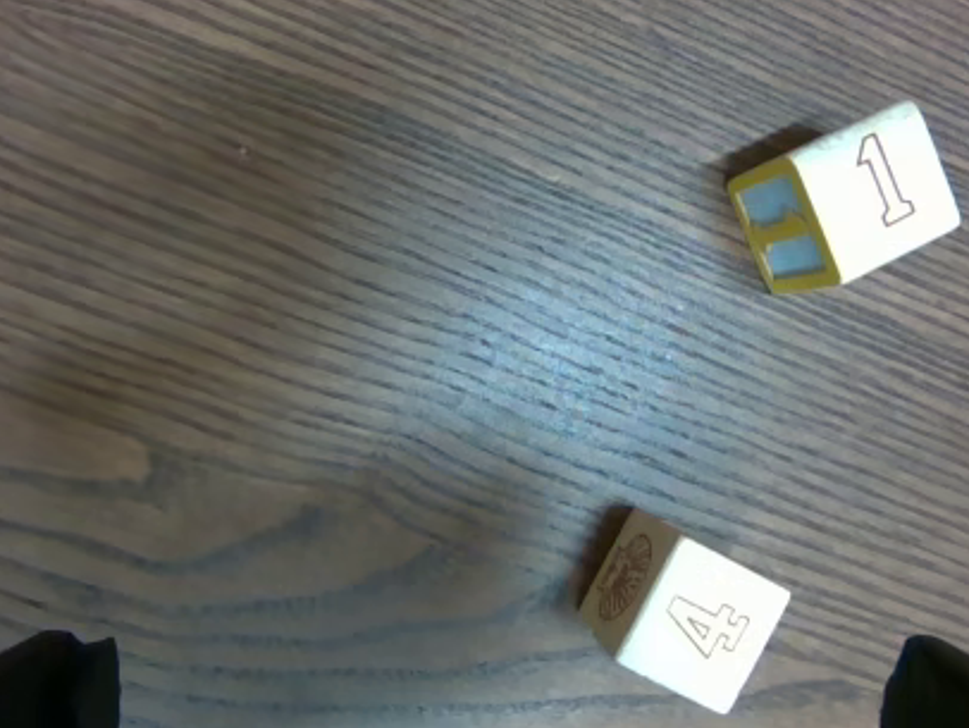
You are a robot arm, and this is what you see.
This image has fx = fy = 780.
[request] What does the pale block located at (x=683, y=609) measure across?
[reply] That'd be about 3.8 cm.
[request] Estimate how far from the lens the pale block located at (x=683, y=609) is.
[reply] 16.2 cm, roughly.
